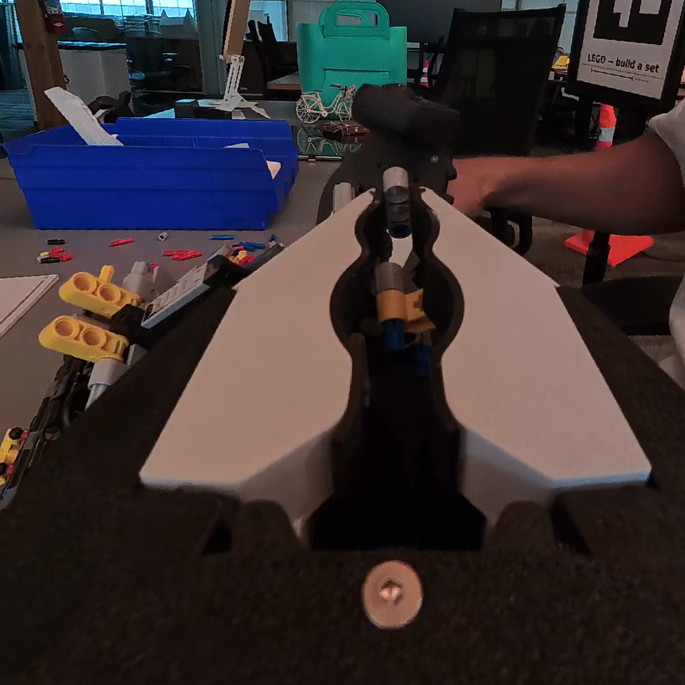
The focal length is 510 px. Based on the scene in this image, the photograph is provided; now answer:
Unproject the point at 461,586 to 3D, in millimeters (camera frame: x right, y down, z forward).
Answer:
(12, 23, 55)

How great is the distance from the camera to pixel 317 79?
134.3cm

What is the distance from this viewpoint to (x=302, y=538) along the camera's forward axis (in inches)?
2.52

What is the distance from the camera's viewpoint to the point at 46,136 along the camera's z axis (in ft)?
2.125

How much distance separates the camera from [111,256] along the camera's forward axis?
562 mm

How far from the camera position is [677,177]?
43.9 cm

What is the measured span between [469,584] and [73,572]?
4.2cm

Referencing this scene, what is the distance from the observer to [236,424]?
0.251 ft

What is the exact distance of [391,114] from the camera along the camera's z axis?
0.272 meters

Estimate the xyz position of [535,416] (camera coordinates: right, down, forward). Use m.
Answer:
(0.027, 0.010, 0.073)

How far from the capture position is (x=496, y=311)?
3.47 inches

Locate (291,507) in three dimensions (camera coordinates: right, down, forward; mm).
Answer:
(-6, 21, 76)

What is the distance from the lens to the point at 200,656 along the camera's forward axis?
54 mm
